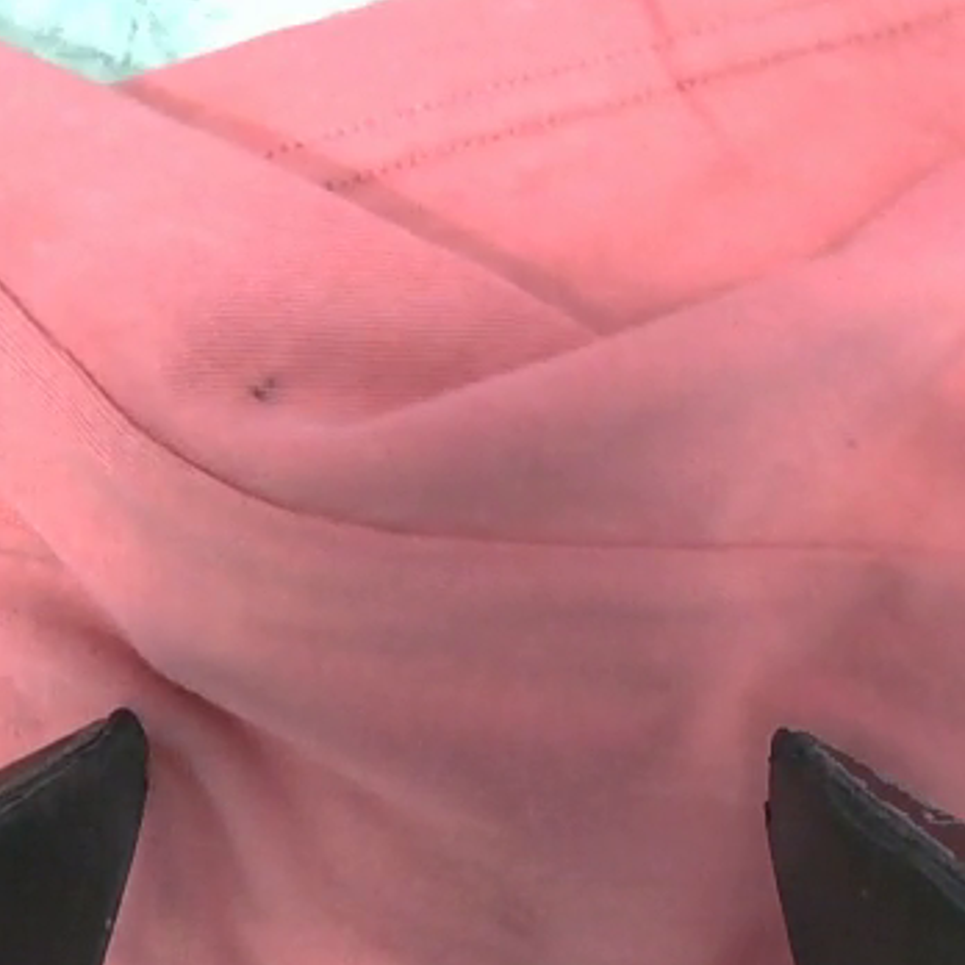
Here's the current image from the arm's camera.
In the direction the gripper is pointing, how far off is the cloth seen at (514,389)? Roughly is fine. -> 0.04 metres
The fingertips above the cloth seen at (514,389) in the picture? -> no
